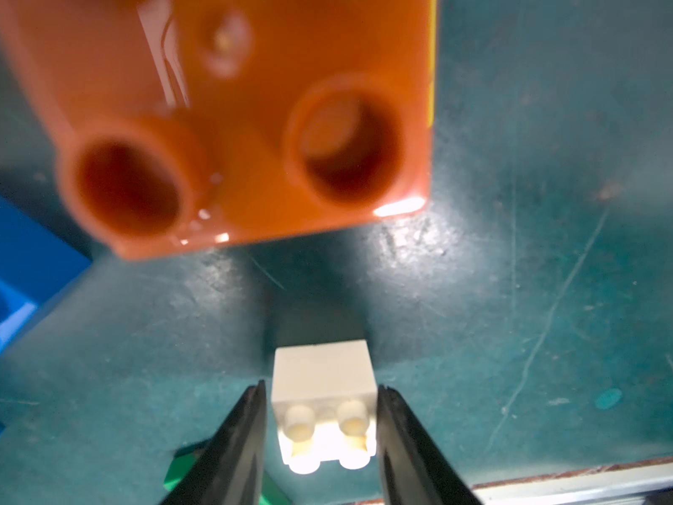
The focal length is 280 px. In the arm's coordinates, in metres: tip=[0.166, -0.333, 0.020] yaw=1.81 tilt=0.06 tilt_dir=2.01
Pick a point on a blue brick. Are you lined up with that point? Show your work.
Blue brick: at (0, 269)
Going straight down, the gripper lands at: (323, 405)
Gap right in the picture ≈ -0.072 m
Gap up in the picture ≈ 0.057 m
Picture right, in the arm's axes = (cos(yaw), sin(yaw)) = (cos(1.81), sin(1.81)) = (-0.237, 0.972)
Picture up, in the arm's axes = (-sin(yaw), cos(yaw)) = (-0.972, -0.237)
Move = gap right × picture right + gap up × picture up = -0.072 × (-0.237, 0.972) + 0.057 × (-0.972, -0.237) = (-0.038, -0.083) m
Goal = tip + move = (0.166, -0.333) + (-0.038, -0.083) = (0.128, -0.416) m
Distance to move = √((-0.038)² + (-0.083)²) = 0.091 m
Lined up (within 0.02 m)? 0.091 ≥ 0.02, so no
